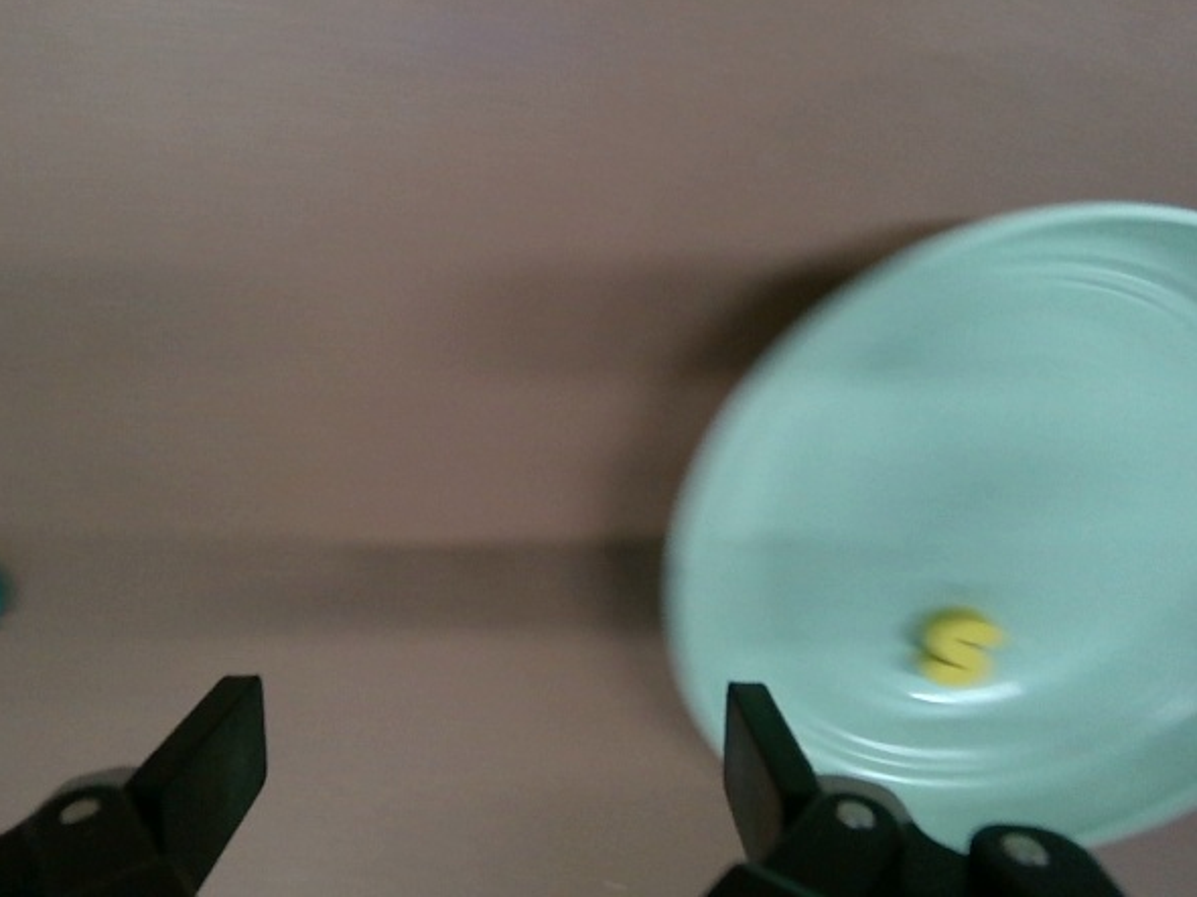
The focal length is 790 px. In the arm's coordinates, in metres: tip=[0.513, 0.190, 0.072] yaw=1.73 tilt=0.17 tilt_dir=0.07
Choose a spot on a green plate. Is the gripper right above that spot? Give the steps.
Green plate: pixel (968, 435)
Spot straight below the gripper: (518, 537)
Error right in the picture ≈ 0.128 m
Error up in the picture ≈ 0.033 m
Picture right, in the arm's axes = (cos(yaw), sin(yaw)) = (cos(1.73), sin(1.73)) = (-0.159, 0.987)
Picture up, in the arm's axes = (-sin(yaw), cos(yaw)) = (-0.987, -0.159)
Move = error right × picture right + error up × picture up = 0.128 × (-0.159, 0.987) + 0.033 × (-0.987, -0.159) = (-0.053, 0.121) m
Goal = tip + move = (0.513, 0.190) + (-0.053, 0.121) = (0.460, 0.311) m
Distance to move = √((-0.053)² + 0.121²) = 0.132 m
Lined up (within 0.02 m)? 0.132 ≥ 0.02, so no
